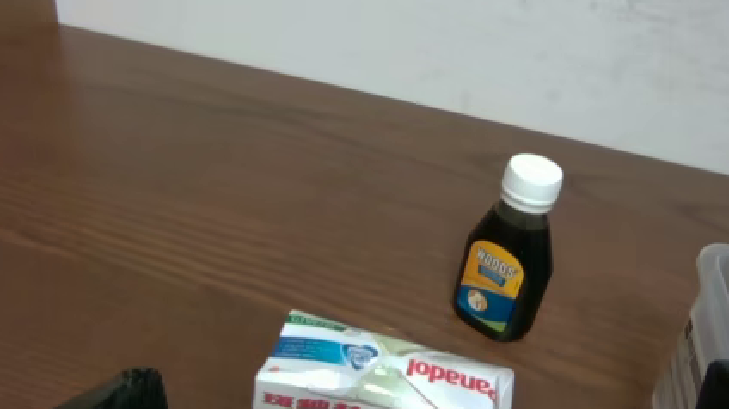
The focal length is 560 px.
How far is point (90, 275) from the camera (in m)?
0.335
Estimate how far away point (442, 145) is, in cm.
55.5
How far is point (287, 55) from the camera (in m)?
0.631
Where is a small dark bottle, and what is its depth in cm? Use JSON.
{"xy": [506, 270], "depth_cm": 31.4}
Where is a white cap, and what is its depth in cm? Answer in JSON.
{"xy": [528, 186], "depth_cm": 29.0}
